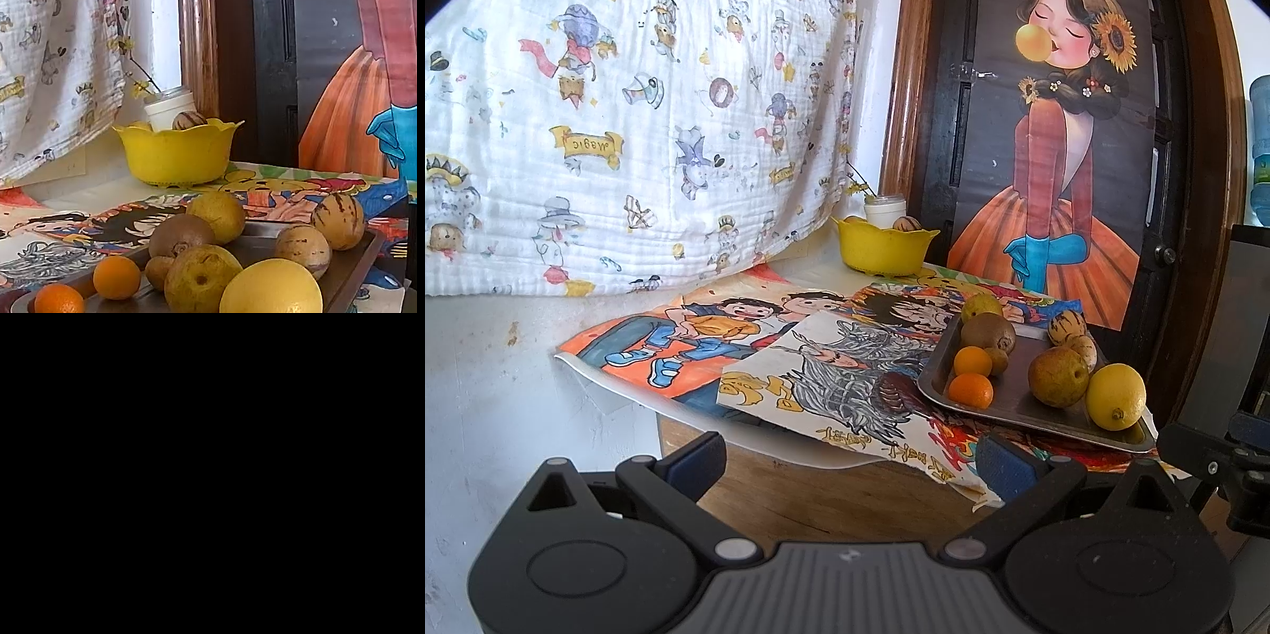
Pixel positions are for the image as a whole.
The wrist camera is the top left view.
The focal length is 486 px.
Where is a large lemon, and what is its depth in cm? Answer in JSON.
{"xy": [270, 308], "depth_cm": 23.9}
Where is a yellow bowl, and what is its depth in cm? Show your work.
Position in the image: (176, 152)
Endpoints: (125, 156), (230, 151)
Size in the image = sqrt((230 - 125)**2 + (156 - 151)**2) = 105 px
Real size ~ 16.8 cm
Depth = focal length * real size / size in the image = 486 * 16.8 / 105 = 77.8 cm
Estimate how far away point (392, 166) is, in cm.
98.4
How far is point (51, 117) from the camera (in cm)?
69.2
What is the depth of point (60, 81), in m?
0.700
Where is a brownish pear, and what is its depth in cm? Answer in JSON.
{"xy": [202, 284], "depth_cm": 27.9}
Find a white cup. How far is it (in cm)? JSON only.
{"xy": [168, 106], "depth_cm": 75.4}
